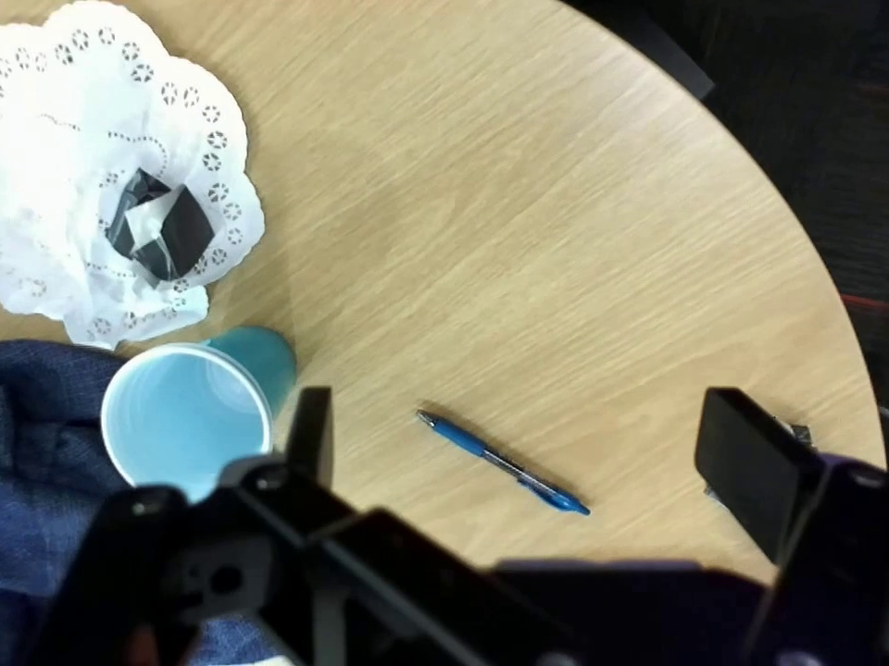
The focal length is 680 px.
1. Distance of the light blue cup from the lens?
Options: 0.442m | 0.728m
0.442m
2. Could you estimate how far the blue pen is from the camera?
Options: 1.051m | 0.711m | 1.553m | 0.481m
0.481m
